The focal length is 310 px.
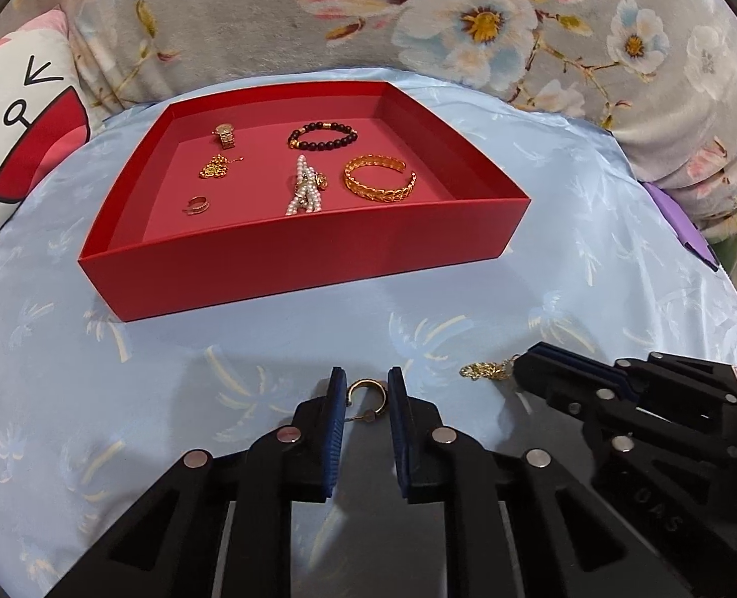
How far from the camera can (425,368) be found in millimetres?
139

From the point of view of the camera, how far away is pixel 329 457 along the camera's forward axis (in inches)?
2.90

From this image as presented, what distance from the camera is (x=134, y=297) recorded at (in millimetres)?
120

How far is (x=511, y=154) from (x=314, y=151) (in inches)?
8.51

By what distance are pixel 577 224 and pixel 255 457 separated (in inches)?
11.75

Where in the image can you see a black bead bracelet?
[323, 136]

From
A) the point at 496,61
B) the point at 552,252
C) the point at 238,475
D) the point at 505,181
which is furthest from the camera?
the point at 496,61

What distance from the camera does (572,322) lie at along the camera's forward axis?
0.549 feet

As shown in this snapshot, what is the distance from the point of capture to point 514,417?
0.413ft

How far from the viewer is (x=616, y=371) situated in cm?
9.5

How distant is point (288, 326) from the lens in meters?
0.144

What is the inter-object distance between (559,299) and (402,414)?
150mm

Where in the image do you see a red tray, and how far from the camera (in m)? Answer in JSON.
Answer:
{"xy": [315, 266], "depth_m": 0.147}

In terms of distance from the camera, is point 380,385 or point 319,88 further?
point 319,88

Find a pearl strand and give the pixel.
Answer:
(305, 193)

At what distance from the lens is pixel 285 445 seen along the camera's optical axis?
0.073m

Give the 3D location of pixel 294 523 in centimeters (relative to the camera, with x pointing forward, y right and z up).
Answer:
(8.9, -2.7, -8.2)

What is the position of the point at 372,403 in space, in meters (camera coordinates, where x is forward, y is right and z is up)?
(0.125, 0.002, -0.044)

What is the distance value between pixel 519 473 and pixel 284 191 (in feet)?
0.715

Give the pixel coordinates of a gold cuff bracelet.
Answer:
(379,184)

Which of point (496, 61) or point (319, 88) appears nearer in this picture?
point (319, 88)

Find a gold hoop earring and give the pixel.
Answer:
[366, 396]
